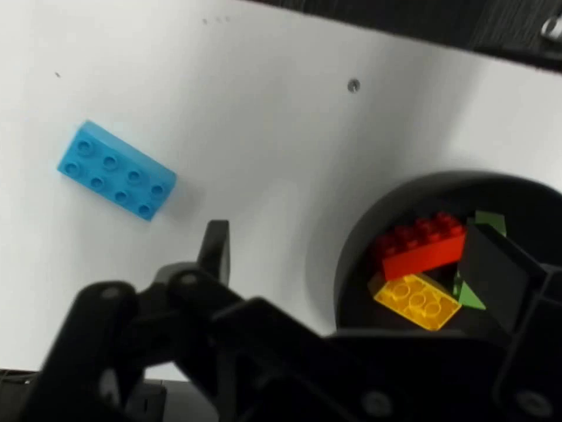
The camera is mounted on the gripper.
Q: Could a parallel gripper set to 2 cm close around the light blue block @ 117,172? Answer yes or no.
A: No.
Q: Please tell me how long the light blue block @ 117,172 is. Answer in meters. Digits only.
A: 0.067
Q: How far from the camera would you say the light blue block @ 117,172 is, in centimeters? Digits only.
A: 27.1
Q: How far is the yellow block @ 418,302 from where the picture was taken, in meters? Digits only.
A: 0.318
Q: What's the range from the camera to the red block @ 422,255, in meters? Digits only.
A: 0.292
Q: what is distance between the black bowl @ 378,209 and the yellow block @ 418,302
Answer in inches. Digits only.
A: 3.1
